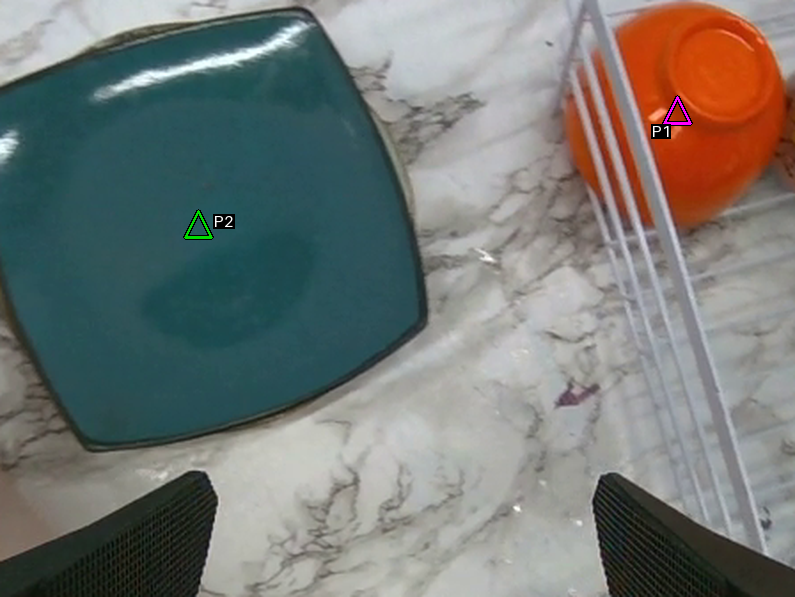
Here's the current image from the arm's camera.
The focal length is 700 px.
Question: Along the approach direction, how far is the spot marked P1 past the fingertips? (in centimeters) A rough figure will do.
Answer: 22

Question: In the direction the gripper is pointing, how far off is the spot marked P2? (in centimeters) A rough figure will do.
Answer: 19

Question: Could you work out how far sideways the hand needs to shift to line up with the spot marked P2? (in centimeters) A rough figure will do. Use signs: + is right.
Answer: -10

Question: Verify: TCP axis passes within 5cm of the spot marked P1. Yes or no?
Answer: No

